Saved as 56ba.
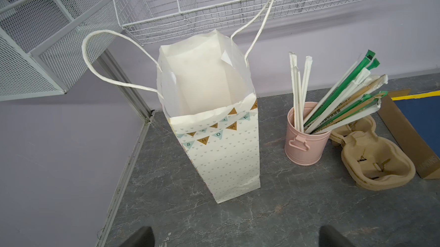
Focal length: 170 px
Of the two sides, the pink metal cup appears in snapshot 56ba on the right.
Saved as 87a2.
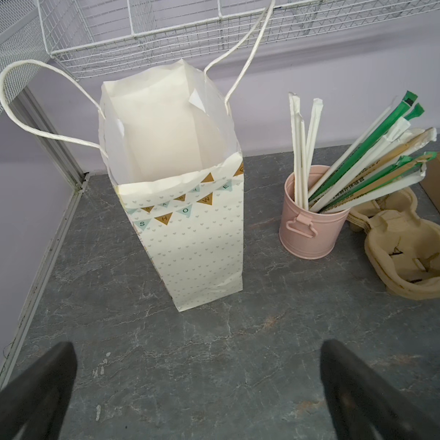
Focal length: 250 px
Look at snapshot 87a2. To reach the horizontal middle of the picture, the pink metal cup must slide left.
